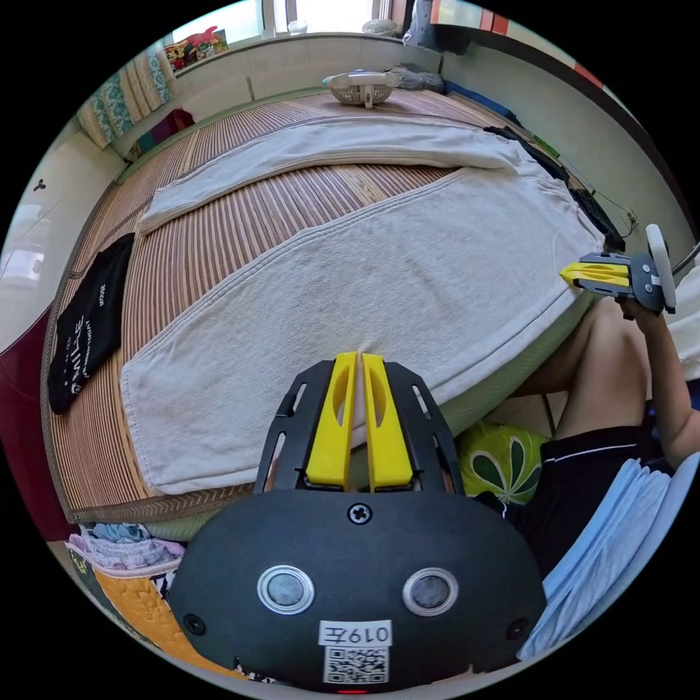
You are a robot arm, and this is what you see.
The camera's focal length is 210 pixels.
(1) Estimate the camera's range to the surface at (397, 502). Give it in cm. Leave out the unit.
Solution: 5.0
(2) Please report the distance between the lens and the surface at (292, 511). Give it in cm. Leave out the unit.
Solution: 4.7
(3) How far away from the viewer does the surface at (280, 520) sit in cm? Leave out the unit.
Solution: 4.4
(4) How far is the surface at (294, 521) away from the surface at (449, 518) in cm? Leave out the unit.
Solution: 4.4
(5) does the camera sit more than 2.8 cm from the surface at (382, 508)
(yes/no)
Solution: yes
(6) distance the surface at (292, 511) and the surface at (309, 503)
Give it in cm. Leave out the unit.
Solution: 0.5
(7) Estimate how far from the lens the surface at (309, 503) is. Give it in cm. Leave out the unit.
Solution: 4.9
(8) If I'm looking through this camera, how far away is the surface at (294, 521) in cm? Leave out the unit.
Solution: 4.5
